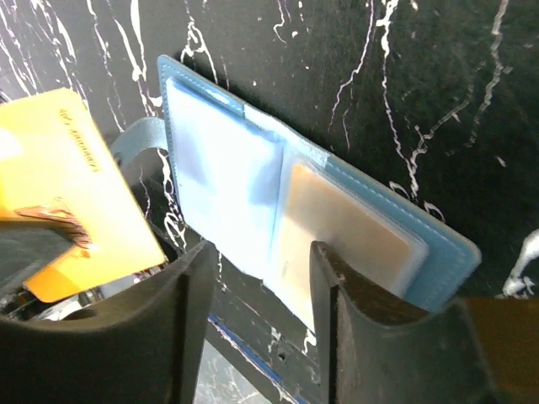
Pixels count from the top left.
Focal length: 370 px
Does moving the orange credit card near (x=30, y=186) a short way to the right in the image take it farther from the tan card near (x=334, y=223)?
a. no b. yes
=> a.
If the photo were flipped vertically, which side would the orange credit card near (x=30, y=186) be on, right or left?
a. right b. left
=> b.
